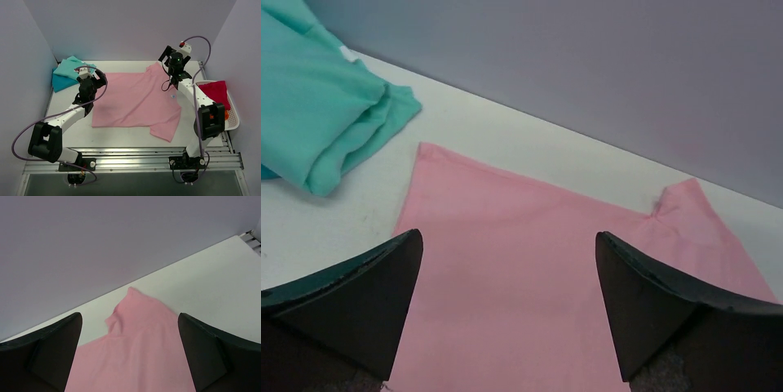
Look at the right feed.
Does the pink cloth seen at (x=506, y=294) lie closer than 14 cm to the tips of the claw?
No
